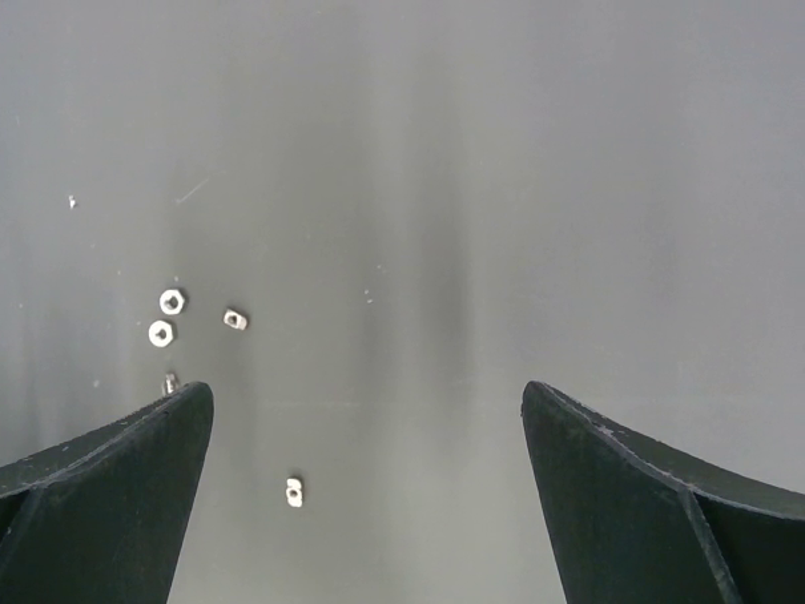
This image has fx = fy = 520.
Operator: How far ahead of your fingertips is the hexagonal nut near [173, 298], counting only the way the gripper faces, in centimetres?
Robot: 12.1 centimetres.
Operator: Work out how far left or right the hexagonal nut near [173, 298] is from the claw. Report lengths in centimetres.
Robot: Left by 11.3 centimetres.
